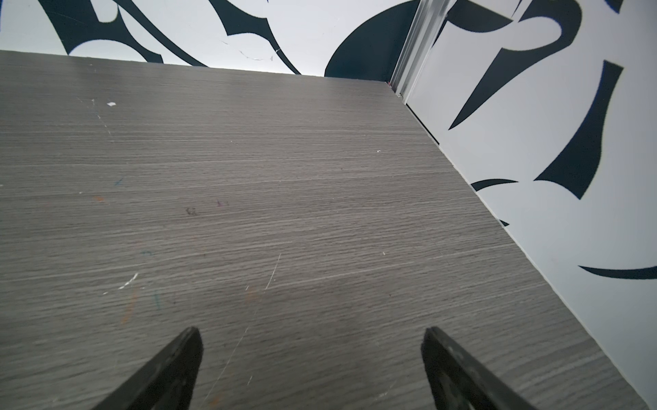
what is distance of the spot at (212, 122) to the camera 26.9cm
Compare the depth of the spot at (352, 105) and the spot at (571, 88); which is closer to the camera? The spot at (571, 88)
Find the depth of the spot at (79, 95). 26.0cm
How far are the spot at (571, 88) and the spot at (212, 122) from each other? 38.2cm
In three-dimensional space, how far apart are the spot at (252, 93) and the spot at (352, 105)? 14.9cm
